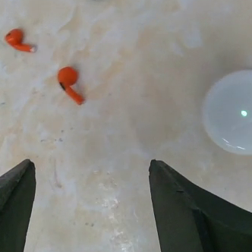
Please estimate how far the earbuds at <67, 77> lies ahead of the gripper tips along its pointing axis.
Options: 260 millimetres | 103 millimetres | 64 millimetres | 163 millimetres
103 millimetres
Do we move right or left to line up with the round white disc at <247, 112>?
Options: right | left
right
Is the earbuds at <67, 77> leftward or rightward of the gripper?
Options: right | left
left
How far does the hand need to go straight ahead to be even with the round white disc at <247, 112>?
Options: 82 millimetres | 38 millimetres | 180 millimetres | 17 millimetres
38 millimetres
